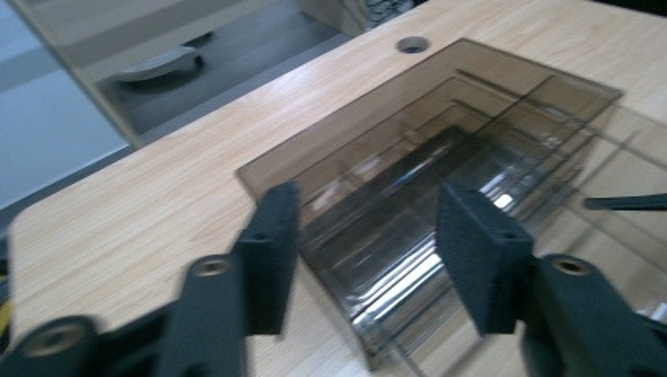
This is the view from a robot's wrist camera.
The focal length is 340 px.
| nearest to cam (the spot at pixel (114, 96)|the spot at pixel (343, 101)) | The spot at pixel (343, 101). |
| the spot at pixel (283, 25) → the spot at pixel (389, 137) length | 181.0cm. |
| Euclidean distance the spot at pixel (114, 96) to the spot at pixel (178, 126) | 35.8cm. |
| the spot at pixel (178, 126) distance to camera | 141.7cm. |
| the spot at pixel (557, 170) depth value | 23.5cm. |
